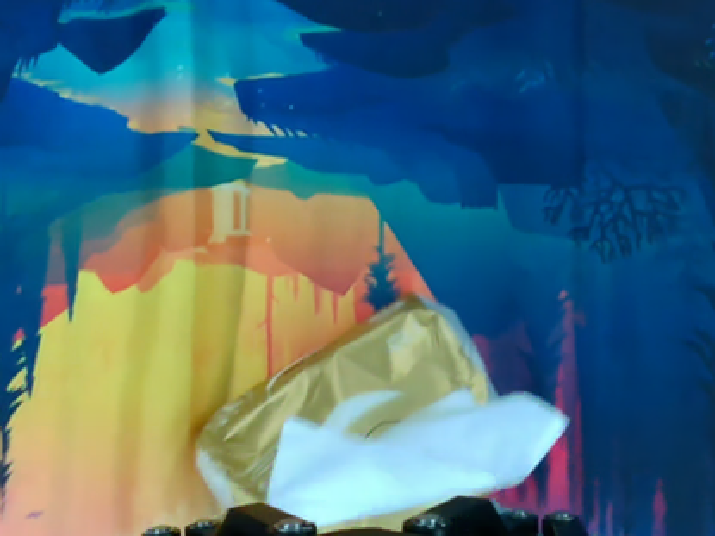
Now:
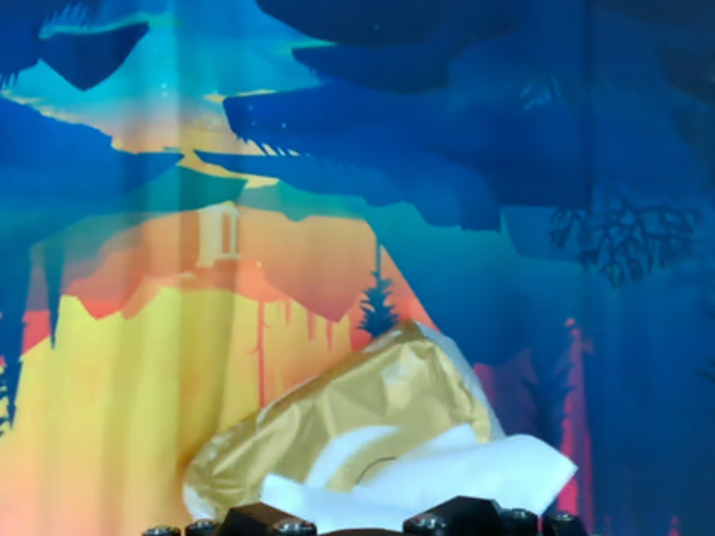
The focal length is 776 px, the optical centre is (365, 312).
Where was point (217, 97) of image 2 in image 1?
[229, 80]
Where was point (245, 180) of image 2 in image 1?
[255, 159]
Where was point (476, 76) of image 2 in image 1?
[474, 61]
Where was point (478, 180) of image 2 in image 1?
[476, 160]
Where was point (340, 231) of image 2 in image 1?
[345, 208]
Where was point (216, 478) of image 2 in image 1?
[227, 443]
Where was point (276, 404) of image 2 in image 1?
[284, 372]
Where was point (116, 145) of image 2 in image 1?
[132, 126]
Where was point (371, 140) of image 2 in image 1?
[374, 122]
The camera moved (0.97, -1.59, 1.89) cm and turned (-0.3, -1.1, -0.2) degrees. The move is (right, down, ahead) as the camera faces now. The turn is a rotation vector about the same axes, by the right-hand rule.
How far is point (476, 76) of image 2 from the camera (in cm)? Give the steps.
Match in image 1: (474, 61)
Lens distortion: small
With the camera's turn undone = (474, 61) rotated by (0.3, 1.1, 0.2) degrees = (490, 56)
Disparity in y = 56 − 76 = -20 px
Pixels from centre = 56 − 312 = -256 px
Depth = (focal length × move down − pixels from centre × move ahead) / disparity = (776 × (-1.59) − (-256) × 1.89) / (-20) = (-1233.84 − (-483.84)) / (-20) = -750 / (-20) = 37.5 cm
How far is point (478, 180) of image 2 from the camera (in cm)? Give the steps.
Match in image 1: (476, 160)
Lens distortion: small
With the camera's turn undone = (476, 160) rotated by (0.3, 1.1, 0.2) degrees = (492, 156)
Disparity in y = 156 − 180 = -24 px
Pixels from centre = 156 − 312 = -156 px
Depth = (focal length × move down − pixels from centre × move ahead) / disparity = (776 × (-1.59) − (-156) × 1.89) / (-24) = (-1233.84 − (-294.84)) / (-24) = -939 / (-24) = 39.1 cm
